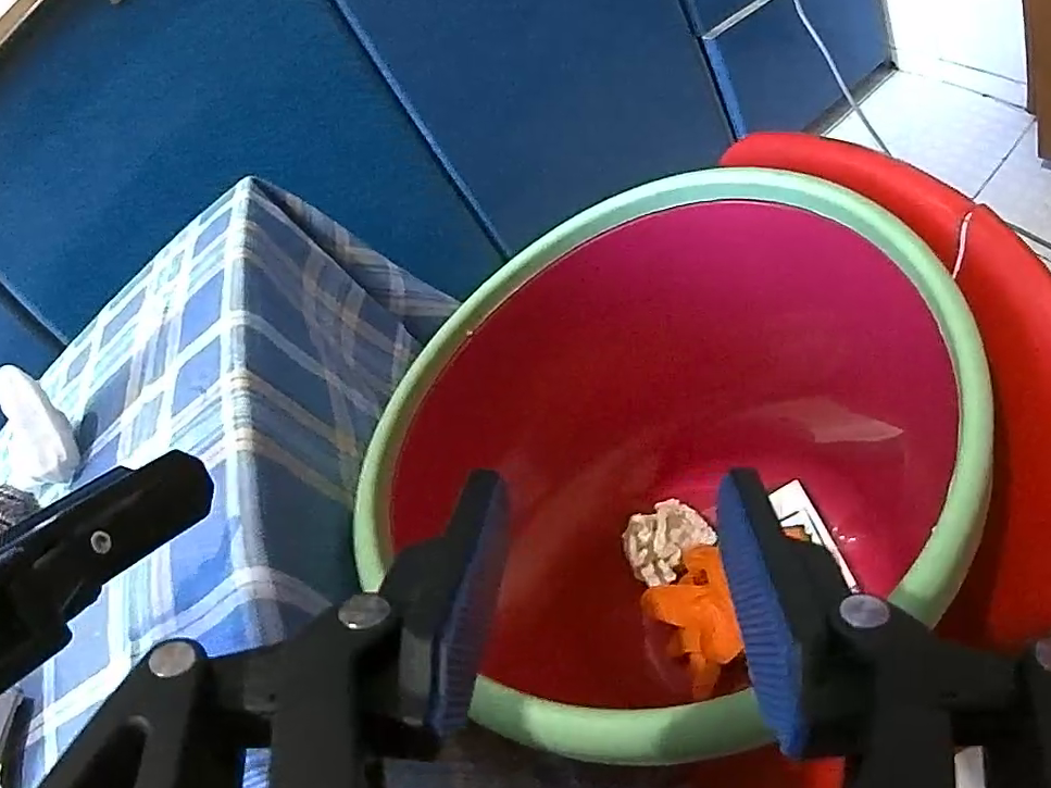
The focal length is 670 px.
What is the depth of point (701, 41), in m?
0.843
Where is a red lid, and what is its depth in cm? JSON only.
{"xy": [1042, 390], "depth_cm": 19.2}
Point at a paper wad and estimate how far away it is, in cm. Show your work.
Position in the image: (664, 539)
Edges: (637, 513), (682, 562)
Apparent size = √((682 − 637)² + (562 − 513)²) = 67 px
Physical size ≈ 4.4 cm
Depth = focal length × physical size / apparent size = 670 × 4.4 / 67 = 44.0 cm
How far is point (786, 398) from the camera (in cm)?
37.9
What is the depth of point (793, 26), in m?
0.907
